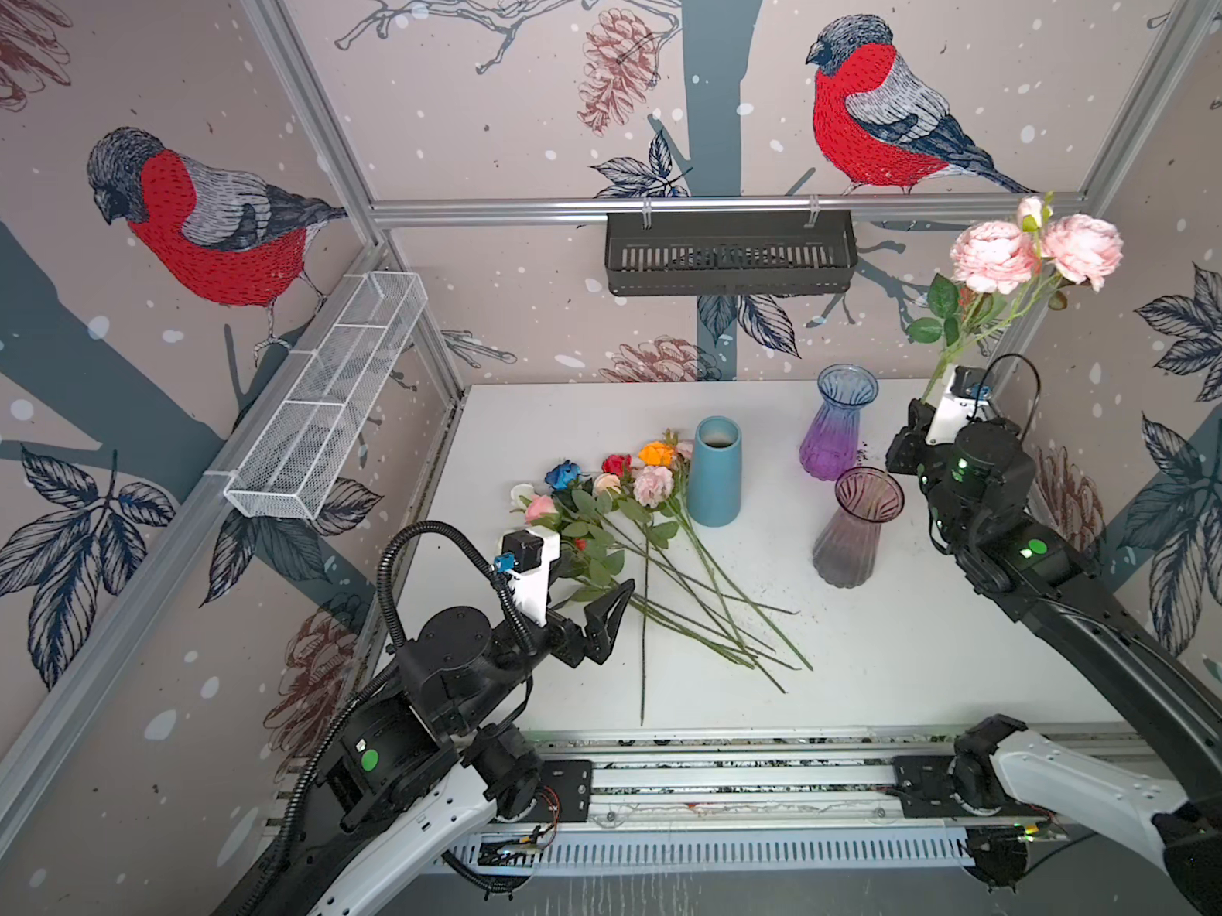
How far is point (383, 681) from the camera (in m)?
0.495
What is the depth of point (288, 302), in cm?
80.7
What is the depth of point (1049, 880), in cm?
69.0
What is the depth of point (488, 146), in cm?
90.6
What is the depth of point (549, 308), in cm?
114.6
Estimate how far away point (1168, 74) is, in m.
0.799
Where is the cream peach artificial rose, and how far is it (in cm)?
(604, 481), 103.6 cm
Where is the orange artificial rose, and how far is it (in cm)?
(659, 453), 107.1 cm
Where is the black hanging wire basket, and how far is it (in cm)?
(795, 252), 110.4 cm
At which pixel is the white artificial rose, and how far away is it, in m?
(521, 493), 0.993 m
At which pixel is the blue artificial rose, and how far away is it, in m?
(563, 475), 1.025 m
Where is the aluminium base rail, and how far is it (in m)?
(699, 799), 0.746 m
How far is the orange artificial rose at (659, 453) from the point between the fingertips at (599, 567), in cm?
44.1
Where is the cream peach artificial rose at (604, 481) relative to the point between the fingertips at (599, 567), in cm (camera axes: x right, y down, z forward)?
-5.5, -6.6, 38.8
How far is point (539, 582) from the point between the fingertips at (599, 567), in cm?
11.2
